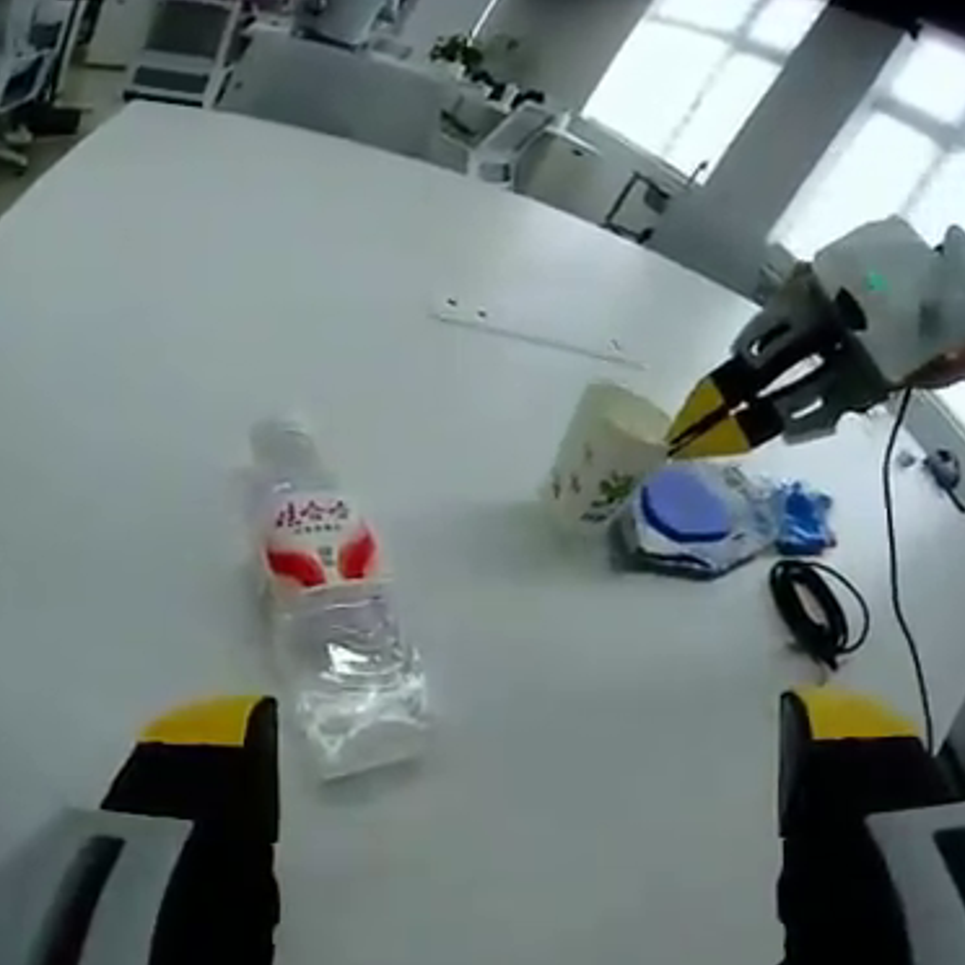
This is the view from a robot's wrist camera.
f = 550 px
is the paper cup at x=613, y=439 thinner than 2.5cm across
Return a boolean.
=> false
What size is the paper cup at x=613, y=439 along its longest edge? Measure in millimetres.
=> 94
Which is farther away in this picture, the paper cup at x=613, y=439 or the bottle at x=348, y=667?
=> paper cup
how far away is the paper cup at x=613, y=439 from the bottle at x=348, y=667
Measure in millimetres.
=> 188
